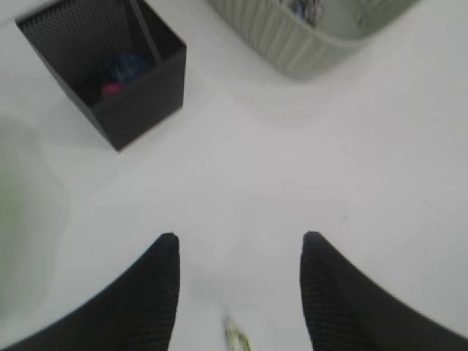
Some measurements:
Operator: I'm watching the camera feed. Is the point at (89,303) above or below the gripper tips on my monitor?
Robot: In the frame, the point at (89,303) is below the gripper tips.
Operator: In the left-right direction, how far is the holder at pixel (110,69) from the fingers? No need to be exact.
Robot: Something like 10 centimeters left.
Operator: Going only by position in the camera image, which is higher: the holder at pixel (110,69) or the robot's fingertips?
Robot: In the camera image, the holder at pixel (110,69) appears higher than the robot's fingertips.
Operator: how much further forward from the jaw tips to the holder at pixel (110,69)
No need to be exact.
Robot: Approx. 19 centimeters.
